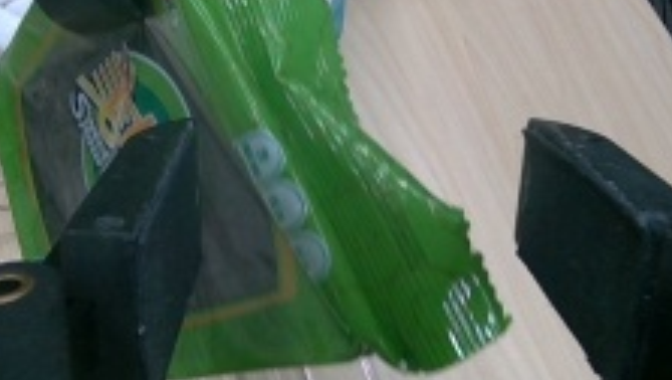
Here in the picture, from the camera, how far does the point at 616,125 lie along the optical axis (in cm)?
43.4

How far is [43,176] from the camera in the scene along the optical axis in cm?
18.8

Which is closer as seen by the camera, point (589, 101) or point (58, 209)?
point (58, 209)

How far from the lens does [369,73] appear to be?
0.390 metres

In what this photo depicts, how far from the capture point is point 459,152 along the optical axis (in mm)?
390

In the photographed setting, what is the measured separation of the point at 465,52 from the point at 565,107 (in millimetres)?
74

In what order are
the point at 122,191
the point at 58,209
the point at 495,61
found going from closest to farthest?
the point at 122,191 → the point at 58,209 → the point at 495,61

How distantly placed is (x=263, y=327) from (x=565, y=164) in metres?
0.068

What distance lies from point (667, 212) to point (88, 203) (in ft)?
0.213

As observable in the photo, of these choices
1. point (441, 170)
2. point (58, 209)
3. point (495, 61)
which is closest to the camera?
point (58, 209)

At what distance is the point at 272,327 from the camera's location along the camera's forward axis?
0.129 m

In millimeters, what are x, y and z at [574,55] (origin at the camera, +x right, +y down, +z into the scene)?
(161, -91, 444)

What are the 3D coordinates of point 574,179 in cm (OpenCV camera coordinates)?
(3.1, -0.2, 8.7)

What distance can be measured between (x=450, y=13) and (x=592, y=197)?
0.364 m

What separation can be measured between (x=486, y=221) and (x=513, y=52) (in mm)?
123

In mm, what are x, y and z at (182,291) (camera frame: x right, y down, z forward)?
(-21, 13, 88)

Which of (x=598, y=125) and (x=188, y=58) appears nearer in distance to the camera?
(x=188, y=58)

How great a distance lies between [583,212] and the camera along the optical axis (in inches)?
3.37

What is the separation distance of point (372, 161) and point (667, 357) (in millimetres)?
50

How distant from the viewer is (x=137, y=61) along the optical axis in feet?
0.470

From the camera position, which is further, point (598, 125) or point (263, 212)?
point (598, 125)

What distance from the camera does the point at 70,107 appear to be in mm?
170

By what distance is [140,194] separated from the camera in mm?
76
